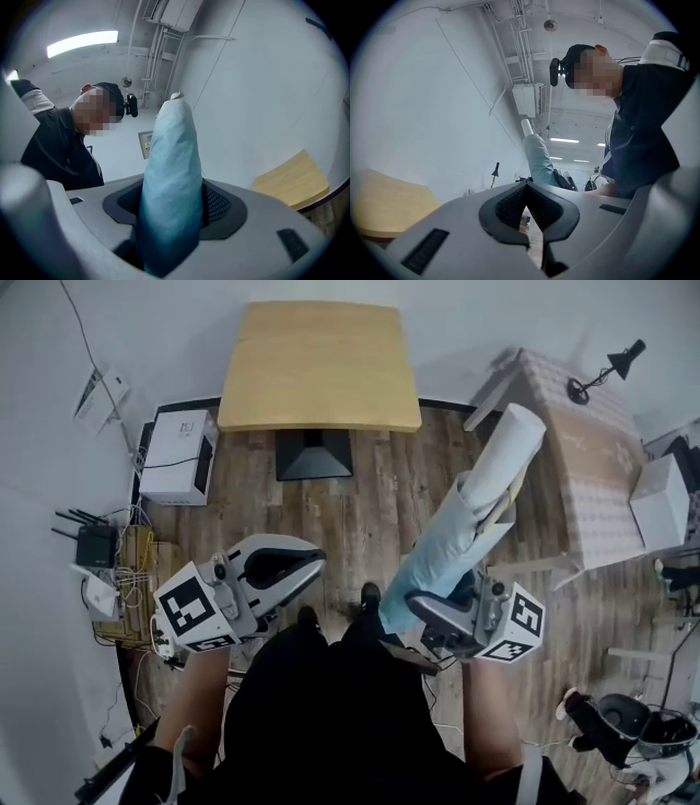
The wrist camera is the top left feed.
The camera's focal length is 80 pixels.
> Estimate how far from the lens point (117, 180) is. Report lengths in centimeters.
Roughly 88.9 cm from the viewpoint.
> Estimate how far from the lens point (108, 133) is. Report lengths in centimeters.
Roughly 127.4 cm from the viewpoint.
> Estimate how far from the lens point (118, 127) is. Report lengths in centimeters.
Roughly 142.2 cm from the viewpoint.
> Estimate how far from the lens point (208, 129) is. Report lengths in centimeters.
Roughly 125.9 cm from the viewpoint.
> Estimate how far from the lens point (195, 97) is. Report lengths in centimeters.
Roughly 137.1 cm from the viewpoint.
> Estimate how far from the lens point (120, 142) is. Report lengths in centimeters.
Roughly 125.7 cm from the viewpoint.
